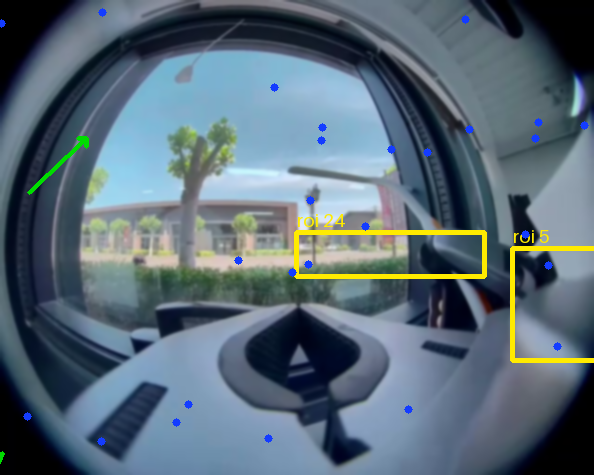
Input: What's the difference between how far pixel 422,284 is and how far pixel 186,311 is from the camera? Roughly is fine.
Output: 98 mm
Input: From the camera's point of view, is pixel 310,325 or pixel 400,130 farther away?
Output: Pixel 400,130
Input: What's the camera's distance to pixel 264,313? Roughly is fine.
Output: 89 mm
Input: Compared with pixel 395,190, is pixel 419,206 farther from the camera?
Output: No
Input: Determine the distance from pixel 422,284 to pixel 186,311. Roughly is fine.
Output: 364 mm
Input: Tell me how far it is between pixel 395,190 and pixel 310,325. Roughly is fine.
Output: 179 mm
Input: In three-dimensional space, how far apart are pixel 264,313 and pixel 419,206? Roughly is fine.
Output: 185 mm
